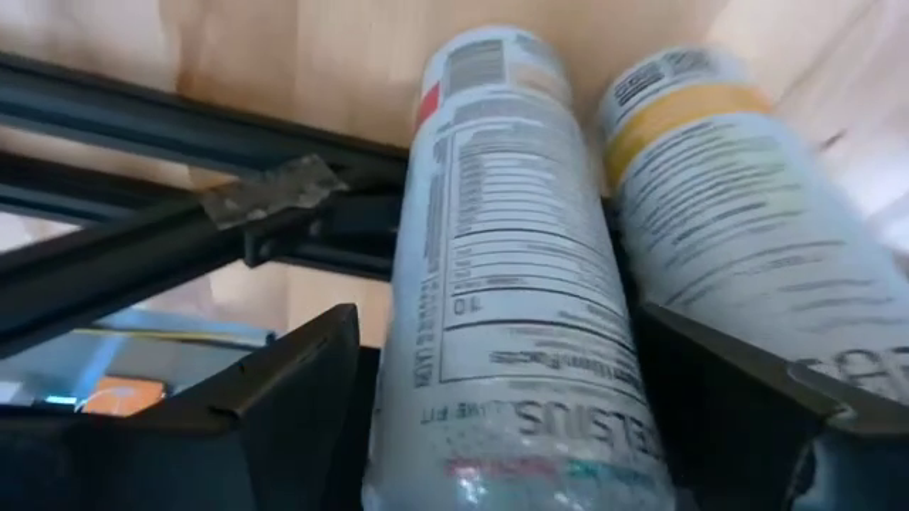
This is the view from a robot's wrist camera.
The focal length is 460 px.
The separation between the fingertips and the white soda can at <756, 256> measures 2.6 in.
